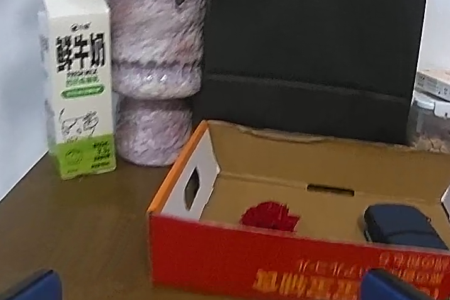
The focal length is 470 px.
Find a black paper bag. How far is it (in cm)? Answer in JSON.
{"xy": [313, 28], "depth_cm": 51.2}
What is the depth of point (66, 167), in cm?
54.2
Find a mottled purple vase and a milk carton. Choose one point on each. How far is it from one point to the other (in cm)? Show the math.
Mottled purple vase: at (156, 14), depth ≈ 50.6 cm
Milk carton: at (75, 48), depth ≈ 49.4 cm
Difference across the image ≈ 9.6 cm
Depth difference = 50.6 − 49.4 = 1.2 cm
Straight-line distance = √(difference across the image² + depth difference²) = √(9.6² + 1.2²) = 9.7 cm
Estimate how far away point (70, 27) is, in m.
0.481
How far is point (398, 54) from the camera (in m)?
0.503
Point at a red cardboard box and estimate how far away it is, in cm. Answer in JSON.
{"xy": [229, 167], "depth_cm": 56.9}
